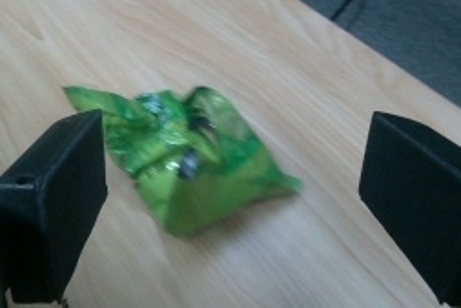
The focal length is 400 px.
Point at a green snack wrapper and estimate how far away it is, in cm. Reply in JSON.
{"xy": [166, 148], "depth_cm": 22.1}
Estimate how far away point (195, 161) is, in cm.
17.7
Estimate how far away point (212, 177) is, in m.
0.188
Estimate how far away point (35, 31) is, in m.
0.329
